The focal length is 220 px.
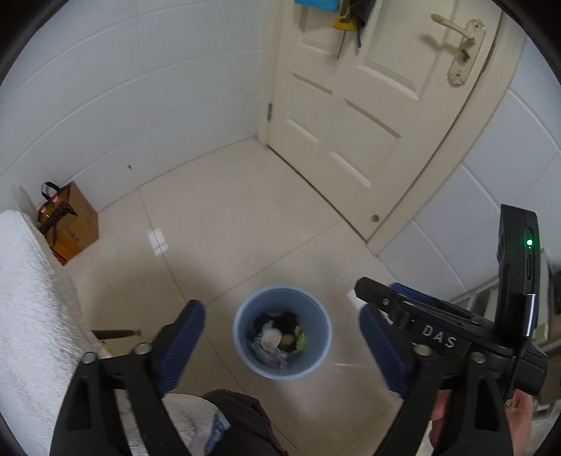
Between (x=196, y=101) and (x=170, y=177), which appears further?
(x=170, y=177)

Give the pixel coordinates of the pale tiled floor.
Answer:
(228, 218)

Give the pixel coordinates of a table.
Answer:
(32, 298)

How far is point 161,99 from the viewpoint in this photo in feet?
1.429

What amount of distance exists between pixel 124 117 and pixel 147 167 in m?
0.197

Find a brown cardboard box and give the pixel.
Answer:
(72, 226)

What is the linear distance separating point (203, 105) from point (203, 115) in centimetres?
3.3

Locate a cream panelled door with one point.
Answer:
(368, 105)

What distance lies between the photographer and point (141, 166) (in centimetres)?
57.0

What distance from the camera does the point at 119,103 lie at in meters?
0.377

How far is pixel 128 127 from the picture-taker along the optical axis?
446 mm

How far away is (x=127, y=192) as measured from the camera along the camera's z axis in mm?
619

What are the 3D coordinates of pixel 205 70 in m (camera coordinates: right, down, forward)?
(-0.195, -0.461, 0.420)

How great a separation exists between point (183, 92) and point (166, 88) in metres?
0.052

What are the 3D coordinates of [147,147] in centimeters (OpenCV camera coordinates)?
(-40.5, -29.3, 53.1)

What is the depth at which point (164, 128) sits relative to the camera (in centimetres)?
51.1

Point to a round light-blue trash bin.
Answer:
(282,332)

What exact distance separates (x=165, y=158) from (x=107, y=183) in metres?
0.232

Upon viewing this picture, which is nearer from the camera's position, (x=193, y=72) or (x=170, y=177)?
(x=193, y=72)

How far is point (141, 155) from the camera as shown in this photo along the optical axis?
0.543 m

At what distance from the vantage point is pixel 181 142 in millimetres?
578
